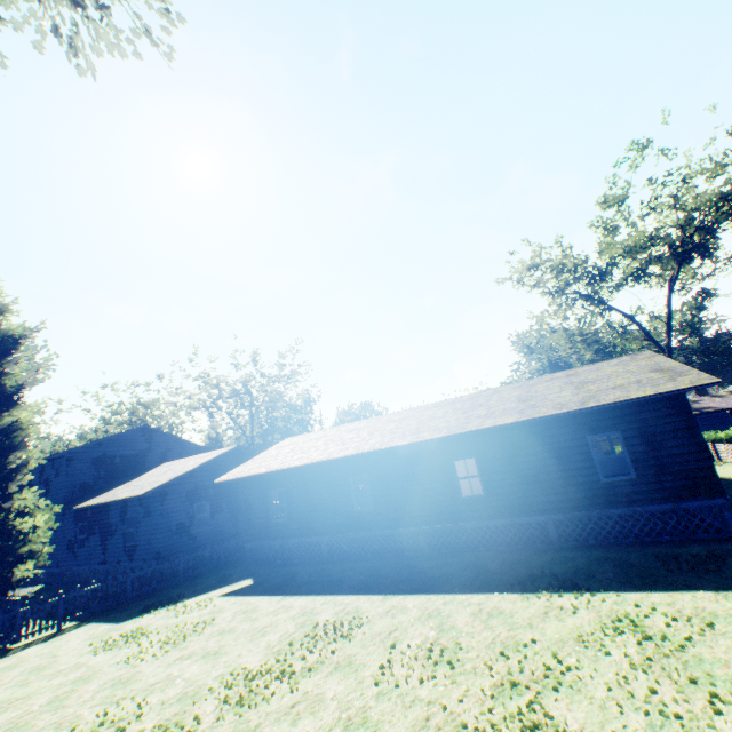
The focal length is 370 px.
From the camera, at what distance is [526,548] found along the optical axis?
13461mm

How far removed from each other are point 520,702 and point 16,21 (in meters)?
22.0

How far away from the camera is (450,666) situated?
6.77 m

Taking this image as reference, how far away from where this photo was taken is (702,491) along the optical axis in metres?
11.4

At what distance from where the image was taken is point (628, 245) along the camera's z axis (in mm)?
24562

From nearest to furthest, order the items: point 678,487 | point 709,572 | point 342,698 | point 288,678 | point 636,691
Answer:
point 636,691
point 342,698
point 288,678
point 709,572
point 678,487

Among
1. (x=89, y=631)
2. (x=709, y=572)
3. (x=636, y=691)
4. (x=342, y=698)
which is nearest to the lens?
(x=636, y=691)

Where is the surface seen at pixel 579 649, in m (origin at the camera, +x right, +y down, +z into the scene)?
(3.89, 5.17, 6.68)

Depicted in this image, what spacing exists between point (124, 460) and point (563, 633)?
30640mm

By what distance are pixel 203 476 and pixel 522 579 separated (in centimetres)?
1860

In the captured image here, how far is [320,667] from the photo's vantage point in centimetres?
765

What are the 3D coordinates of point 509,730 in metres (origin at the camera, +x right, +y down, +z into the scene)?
(1.99, 5.04, 5.06)

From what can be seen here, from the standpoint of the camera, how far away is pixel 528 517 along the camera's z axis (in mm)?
13430

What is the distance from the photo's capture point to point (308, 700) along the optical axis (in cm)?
658

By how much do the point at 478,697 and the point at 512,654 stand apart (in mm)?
1389

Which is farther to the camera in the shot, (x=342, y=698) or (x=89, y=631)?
(x=89, y=631)

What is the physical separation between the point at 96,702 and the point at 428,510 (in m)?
11.3

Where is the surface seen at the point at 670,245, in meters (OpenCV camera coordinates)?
(22.51, -8.91, 27.03)

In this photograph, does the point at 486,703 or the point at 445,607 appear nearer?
the point at 486,703

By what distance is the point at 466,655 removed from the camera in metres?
7.11

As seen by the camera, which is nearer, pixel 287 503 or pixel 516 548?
pixel 516 548

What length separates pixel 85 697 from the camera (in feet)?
26.8

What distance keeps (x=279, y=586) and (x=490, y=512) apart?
868 cm
